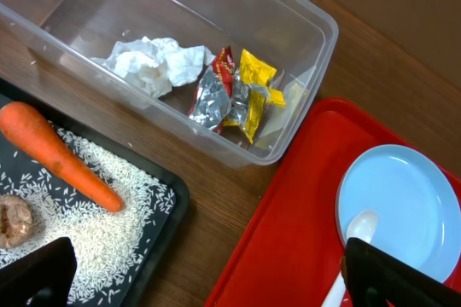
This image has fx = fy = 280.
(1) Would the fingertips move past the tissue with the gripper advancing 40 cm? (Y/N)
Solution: Y
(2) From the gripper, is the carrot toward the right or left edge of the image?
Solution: left
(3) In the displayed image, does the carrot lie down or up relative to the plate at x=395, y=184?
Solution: up
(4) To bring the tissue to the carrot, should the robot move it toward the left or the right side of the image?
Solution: left
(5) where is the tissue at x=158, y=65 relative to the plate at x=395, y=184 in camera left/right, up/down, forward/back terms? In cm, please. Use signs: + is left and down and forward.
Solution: +30.7, -13.4, -9.0
